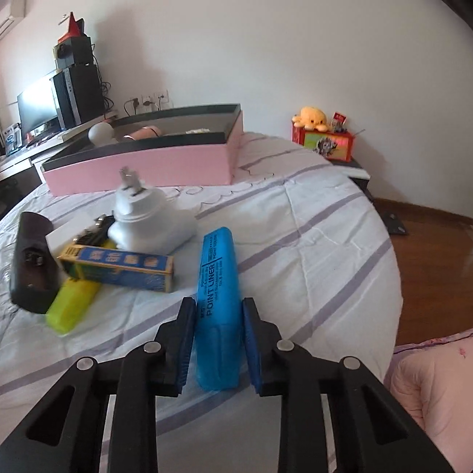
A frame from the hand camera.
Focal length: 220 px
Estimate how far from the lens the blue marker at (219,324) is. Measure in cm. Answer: I'd estimate 9.8 centimeters.
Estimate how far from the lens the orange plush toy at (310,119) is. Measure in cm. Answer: I'd estimate 92.0 centimeters.
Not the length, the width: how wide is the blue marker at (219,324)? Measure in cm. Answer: My estimate is 2.2 centimeters.
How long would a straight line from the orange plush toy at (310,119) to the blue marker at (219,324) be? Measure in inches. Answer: Looks like 46.2 inches.
